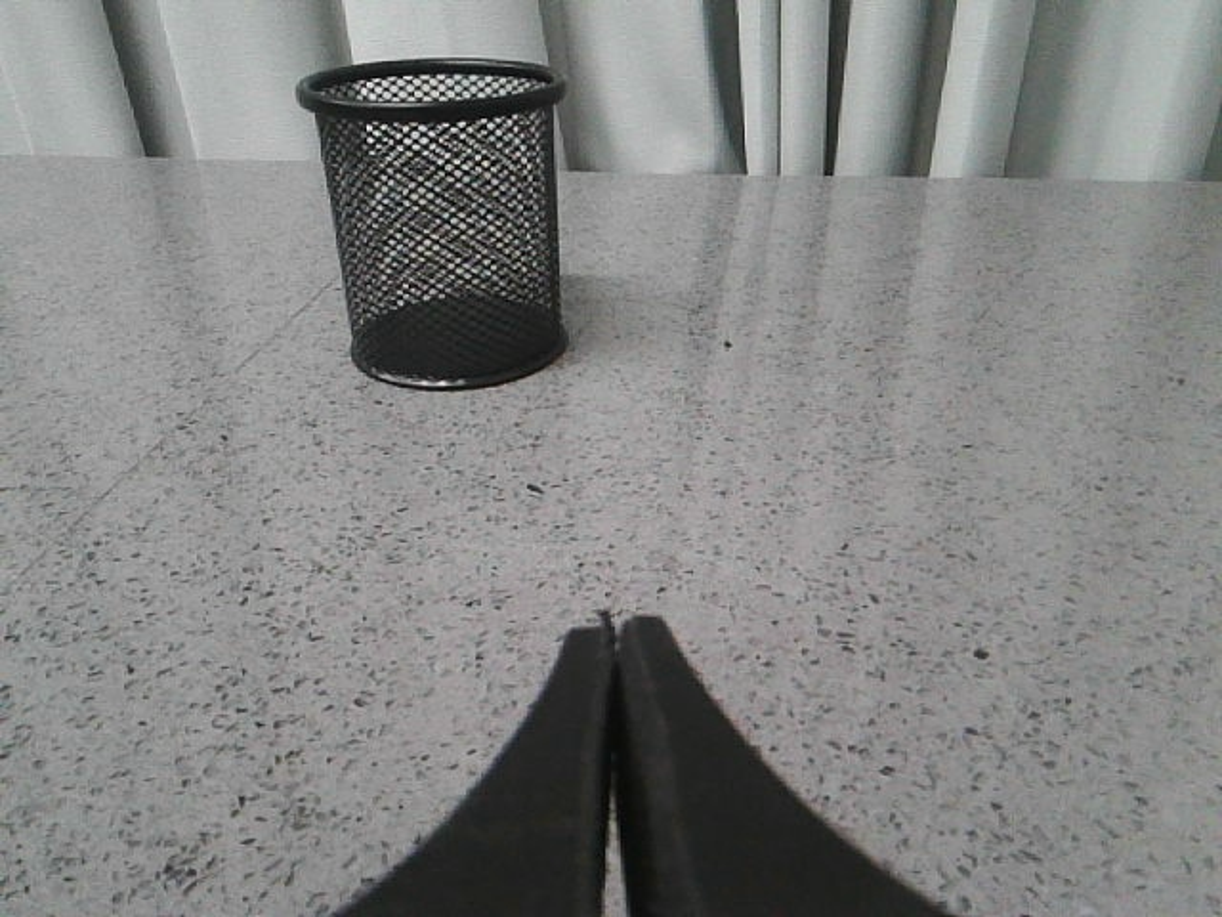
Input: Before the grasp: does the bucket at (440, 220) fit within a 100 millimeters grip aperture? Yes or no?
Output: yes
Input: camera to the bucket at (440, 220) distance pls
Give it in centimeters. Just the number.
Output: 31
